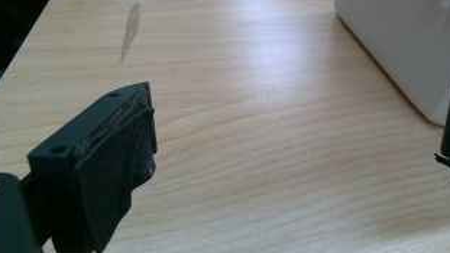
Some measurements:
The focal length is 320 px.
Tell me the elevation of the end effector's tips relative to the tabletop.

0.054 m

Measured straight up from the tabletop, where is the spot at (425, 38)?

0.048 m

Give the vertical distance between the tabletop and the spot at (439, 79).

0.035 m

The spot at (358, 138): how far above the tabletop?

0.000 m

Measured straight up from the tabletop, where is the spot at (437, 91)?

0.028 m

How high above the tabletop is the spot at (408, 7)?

0.056 m

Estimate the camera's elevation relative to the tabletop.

0.134 m

